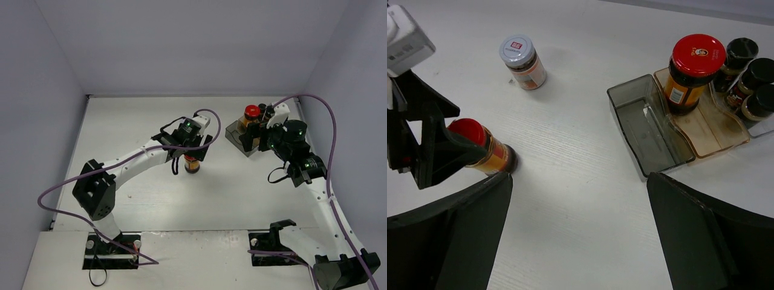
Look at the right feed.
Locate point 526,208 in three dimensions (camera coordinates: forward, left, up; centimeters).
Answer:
(41.4, 9.1, -11.2)

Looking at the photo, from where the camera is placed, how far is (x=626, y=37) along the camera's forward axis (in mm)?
502

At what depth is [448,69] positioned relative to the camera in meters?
0.55

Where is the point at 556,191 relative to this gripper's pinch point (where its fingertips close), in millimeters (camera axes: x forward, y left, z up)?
(268, 39, -62)

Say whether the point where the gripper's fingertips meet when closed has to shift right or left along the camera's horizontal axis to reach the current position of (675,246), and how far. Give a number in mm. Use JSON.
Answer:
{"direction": "right", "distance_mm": 44}

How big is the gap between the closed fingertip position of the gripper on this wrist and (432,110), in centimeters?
14.7

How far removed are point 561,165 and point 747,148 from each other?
1.032 feet

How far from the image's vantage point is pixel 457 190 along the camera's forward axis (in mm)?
444

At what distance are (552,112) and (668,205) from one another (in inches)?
14.90

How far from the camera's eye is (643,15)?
1.687 feet

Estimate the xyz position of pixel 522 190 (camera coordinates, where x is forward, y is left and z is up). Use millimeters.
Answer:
(426, 100, -82)

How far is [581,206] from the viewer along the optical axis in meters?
0.40

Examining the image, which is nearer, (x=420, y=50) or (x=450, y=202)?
(x=450, y=202)

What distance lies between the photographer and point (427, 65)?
1.844 feet

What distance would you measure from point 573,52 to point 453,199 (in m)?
0.47

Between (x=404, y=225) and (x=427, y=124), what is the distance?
17.2 cm

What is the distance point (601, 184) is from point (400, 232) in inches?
14.26

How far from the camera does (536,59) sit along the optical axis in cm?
43.6

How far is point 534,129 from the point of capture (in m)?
0.46

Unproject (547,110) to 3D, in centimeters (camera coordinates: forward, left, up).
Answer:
(47.2, 6.1, 6.7)

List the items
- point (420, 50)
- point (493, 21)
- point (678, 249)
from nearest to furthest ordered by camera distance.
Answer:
1. point (678, 249)
2. point (420, 50)
3. point (493, 21)

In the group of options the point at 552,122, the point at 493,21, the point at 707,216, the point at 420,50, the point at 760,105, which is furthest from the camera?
the point at 493,21

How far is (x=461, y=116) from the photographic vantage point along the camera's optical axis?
49.8 cm

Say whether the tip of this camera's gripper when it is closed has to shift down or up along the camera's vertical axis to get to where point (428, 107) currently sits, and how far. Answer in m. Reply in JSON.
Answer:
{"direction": "up", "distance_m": 0.053}

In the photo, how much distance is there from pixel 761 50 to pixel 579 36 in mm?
356

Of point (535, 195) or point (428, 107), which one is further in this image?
point (535, 195)
